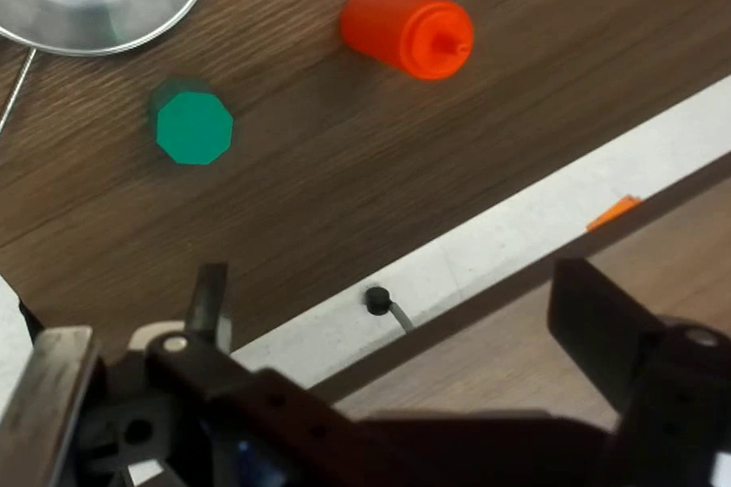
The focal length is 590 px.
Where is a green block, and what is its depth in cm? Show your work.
Location: (193, 128)
Endpoints: (157, 88), (220, 155)
Apparent size = √((220 − 157)² + (155 − 88)²) = 92 px
Physical size ≈ 4.8 cm
Distance = focal length × physical size / apparent size = 590 × 4.8 / 92 = 30.8 cm
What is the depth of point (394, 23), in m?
0.26
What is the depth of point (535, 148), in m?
0.39
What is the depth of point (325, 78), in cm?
33.8
